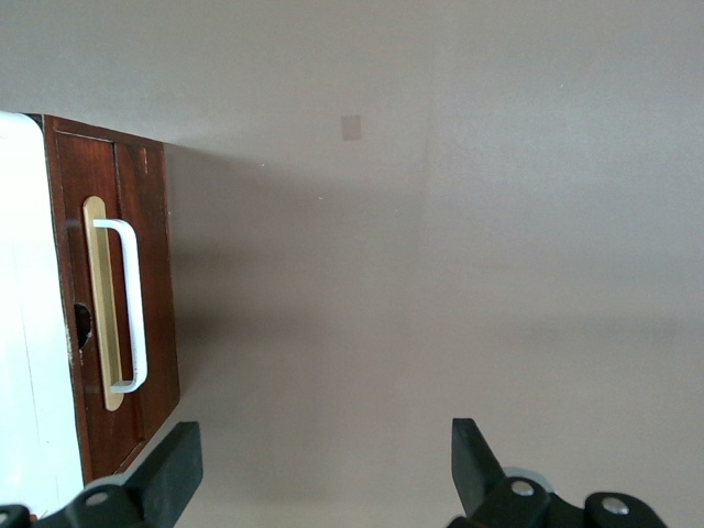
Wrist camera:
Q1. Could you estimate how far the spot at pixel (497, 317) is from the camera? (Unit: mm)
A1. It's roughly 571 mm from the lens.

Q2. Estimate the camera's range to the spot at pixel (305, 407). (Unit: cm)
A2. I'd estimate 59.3 cm.

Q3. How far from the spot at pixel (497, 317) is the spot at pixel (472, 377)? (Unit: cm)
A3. The distance is about 9.2 cm.

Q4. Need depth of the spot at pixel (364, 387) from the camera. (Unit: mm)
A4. About 588 mm from the camera.

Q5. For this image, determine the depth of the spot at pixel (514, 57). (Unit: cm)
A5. 50.5 cm from the camera.

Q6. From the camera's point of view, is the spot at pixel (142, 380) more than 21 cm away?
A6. Yes.

